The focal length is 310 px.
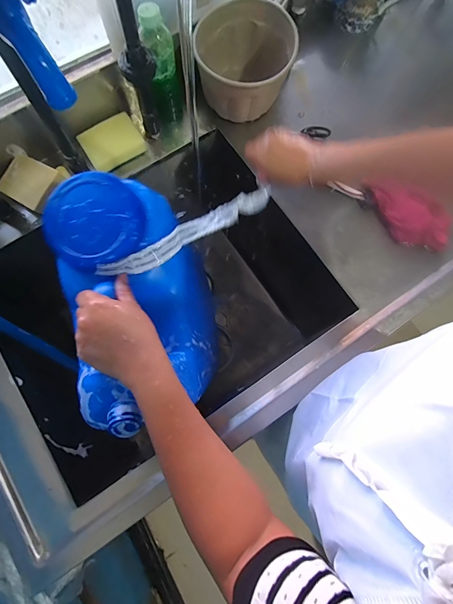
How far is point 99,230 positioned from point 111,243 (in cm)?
2.2

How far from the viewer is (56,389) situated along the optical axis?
53.4 centimetres

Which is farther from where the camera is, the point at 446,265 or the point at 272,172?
the point at 446,265

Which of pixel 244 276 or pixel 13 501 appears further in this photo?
pixel 244 276

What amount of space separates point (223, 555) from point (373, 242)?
50.7cm

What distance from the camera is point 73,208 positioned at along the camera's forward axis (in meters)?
0.375

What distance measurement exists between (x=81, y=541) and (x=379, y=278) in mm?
610

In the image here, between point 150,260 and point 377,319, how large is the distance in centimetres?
36.8

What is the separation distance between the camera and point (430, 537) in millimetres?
177

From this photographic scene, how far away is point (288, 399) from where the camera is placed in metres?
0.484

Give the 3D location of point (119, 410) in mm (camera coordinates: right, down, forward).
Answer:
(-123, 124, 355)

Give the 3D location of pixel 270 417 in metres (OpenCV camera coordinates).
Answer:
(0.065, 0.174, 0.473)

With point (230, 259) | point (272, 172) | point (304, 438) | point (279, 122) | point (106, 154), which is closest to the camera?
point (304, 438)

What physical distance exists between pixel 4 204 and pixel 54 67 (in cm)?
42.5

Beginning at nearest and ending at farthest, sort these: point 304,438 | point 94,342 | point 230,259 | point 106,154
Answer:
point 94,342 → point 304,438 → point 106,154 → point 230,259

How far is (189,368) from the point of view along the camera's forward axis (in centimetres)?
41.3

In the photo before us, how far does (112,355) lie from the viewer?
12.81 inches

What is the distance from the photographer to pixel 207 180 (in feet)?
2.218

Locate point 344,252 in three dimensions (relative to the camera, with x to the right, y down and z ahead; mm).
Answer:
(205, -86, 552)

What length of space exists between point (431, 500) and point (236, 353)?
0.698 meters

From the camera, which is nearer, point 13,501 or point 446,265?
point 13,501

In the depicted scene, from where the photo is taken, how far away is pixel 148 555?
3.863 ft

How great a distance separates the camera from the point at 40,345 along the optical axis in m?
0.554
